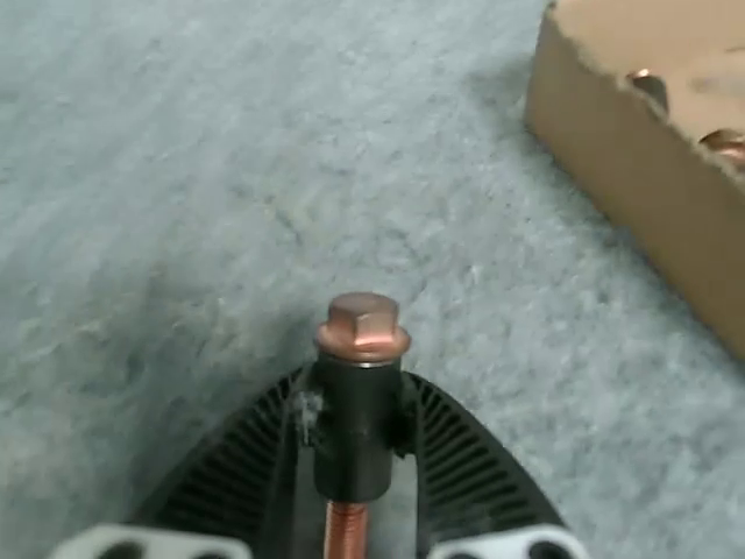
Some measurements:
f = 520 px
Query: distance the black cylindrical sleeve at (350,437) and the copper hex-head bolt at (362,327)
Measure in mm. Leave out the unit.
Result: 23
Query: Quick check: width of the copper hex-head bolt at (362,327), in mm? Leave out the unit.
Result: 17
Query: What's the depth to the black cylindrical sleeve at (350,437), in mm? Leave out the unit.
Result: 107
